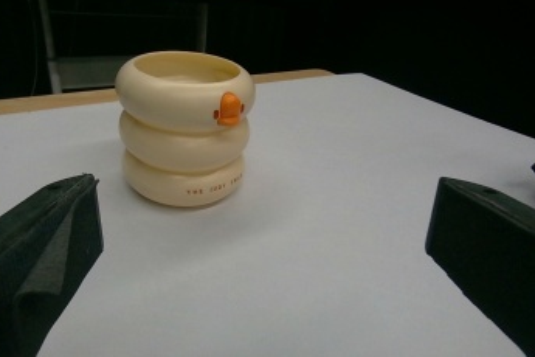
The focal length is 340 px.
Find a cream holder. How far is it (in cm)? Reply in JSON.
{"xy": [186, 93], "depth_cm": 21.3}
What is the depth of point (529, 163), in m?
0.41
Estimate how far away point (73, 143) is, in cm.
32.7
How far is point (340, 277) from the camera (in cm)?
22.1
